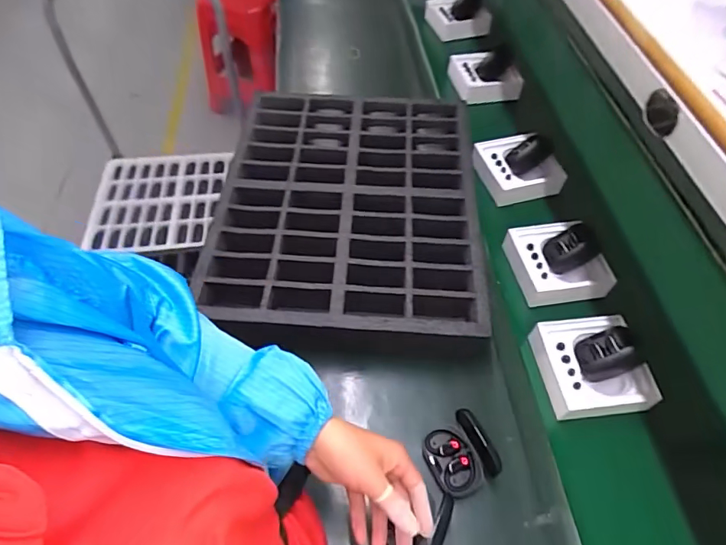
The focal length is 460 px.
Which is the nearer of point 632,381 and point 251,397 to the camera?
point 251,397

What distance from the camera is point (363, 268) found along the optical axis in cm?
70.8

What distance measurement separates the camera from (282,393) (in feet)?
1.324

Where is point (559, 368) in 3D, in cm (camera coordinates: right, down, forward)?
(28.7, 14.0, 67.1)

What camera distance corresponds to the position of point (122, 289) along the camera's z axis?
297 millimetres

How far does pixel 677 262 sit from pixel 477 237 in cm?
37.1

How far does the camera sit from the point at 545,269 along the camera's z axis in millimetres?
766

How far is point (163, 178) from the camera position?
1.673 m

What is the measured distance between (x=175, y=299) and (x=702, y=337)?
2.808ft

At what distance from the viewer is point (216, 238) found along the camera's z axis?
73.4 cm

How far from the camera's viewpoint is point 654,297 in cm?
82.8

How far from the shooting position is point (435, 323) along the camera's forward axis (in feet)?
2.106

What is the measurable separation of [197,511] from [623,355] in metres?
0.582

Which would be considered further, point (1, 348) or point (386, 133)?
point (386, 133)

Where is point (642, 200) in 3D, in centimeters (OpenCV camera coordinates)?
(50.0, -12.8, 82.7)

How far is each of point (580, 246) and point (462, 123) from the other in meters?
0.336

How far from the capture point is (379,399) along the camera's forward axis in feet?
2.206

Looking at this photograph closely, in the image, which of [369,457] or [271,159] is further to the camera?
[271,159]

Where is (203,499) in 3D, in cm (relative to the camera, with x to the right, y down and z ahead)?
(-8.4, 12.0, 24.1)

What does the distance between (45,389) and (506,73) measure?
111.9 centimetres

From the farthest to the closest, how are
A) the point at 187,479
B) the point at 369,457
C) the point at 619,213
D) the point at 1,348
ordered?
the point at 619,213 → the point at 369,457 → the point at 187,479 → the point at 1,348

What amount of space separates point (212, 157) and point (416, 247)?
1263 mm

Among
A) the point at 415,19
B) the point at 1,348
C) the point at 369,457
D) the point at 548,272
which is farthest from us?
the point at 415,19
